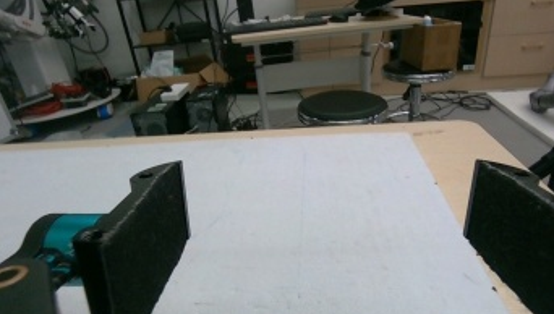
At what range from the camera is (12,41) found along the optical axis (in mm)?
2406

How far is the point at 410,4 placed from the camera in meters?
2.269

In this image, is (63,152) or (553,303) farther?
(63,152)

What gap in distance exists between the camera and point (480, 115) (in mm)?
2043

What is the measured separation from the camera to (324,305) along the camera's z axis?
0.216 m

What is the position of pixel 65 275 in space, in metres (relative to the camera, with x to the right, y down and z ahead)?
(-0.040, 0.022, 0.066)

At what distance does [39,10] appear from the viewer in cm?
255.8

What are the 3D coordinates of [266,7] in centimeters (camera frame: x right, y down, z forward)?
(-7.3, -107.5, 255.8)

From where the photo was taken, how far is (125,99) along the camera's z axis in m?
3.058

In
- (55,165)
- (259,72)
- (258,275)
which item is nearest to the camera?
(258,275)

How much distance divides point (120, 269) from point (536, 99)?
2.367 meters

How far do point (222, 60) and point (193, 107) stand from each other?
3.402 feet

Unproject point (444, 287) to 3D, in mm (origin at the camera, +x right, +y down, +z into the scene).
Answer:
(107, 83, 217)

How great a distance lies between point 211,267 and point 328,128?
314 mm

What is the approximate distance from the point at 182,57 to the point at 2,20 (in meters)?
1.166

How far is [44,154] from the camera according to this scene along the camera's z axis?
49.7 centimetres

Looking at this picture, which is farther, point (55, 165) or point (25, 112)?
point (25, 112)

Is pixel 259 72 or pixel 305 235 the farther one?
pixel 259 72

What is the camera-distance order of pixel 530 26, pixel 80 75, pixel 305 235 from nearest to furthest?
pixel 305 235 < pixel 530 26 < pixel 80 75

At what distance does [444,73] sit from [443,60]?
5.9 cm

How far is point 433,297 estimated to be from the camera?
0.693ft

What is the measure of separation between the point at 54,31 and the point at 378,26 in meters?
2.463

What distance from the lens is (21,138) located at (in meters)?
2.431
